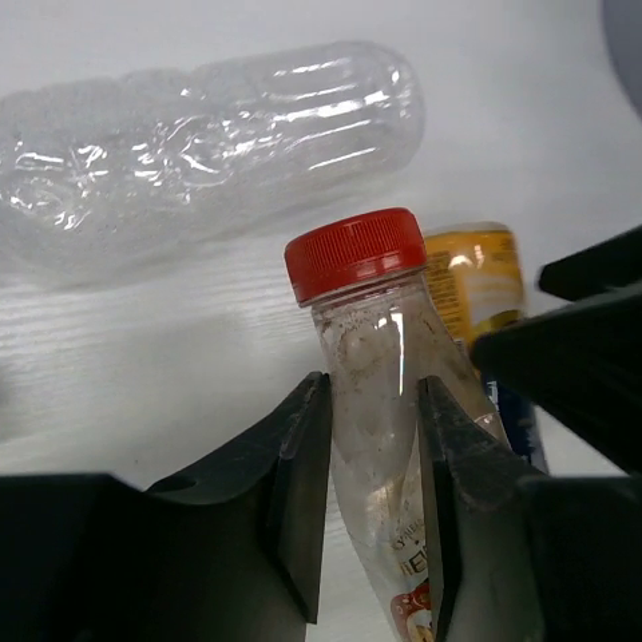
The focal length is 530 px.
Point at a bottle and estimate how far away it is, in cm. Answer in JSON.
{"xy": [95, 174], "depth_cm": 17.3}
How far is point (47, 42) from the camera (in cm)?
21.6
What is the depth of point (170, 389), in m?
0.224
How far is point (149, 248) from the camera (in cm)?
20.8
